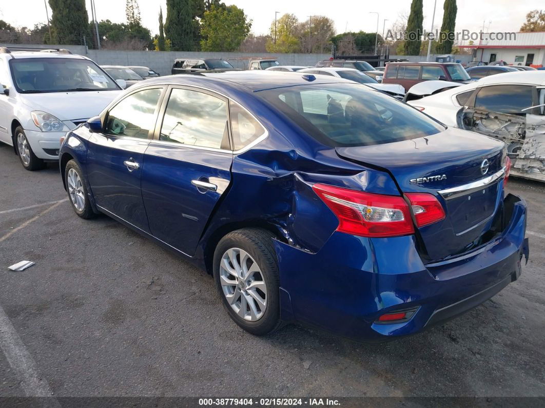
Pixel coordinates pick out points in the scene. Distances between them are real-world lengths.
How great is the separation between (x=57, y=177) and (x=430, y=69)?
1264cm

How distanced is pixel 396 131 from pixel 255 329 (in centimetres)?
166

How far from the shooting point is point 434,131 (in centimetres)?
309

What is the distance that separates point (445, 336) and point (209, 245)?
176 centimetres

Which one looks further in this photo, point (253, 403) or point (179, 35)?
point (179, 35)

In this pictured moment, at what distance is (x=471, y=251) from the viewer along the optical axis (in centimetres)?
255

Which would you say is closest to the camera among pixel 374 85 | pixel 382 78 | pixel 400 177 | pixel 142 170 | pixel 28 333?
pixel 400 177

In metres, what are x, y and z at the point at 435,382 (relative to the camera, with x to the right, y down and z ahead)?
(0.96, 1.04, 2.51)

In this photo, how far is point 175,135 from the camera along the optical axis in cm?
338

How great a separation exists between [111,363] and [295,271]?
4.33 ft

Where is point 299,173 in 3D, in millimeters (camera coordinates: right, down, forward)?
(153, -172, 2445)

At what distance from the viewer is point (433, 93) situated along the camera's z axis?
9234 mm

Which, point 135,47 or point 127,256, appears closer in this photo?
point 127,256

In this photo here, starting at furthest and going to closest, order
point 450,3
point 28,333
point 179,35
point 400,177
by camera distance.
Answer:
1. point 450,3
2. point 179,35
3. point 28,333
4. point 400,177

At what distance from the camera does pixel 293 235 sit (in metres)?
2.47

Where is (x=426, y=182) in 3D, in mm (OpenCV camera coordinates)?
(815, -114, 2271)

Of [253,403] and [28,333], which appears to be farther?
[28,333]

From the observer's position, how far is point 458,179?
2.39 metres

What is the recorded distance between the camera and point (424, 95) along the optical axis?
9109 millimetres

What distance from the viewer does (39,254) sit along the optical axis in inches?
167

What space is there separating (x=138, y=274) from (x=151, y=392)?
5.06 ft

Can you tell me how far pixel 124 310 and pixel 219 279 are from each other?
816mm

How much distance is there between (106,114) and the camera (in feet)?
14.1
